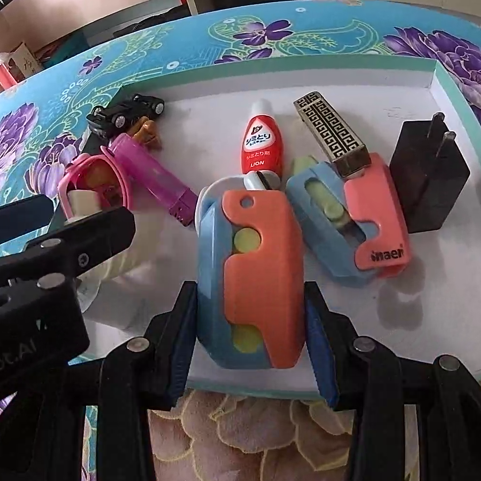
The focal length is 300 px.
Moving the blue-and-orange toy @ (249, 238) over to the black charger requires a horizontal shift in the frame to the right.
For it to be horizontally centred in the picture, the tray @ (465, 296) would have to travel to the left.
Sliding the tray @ (465, 296) over to the black charger would move it in the image in this vertical direction: up.
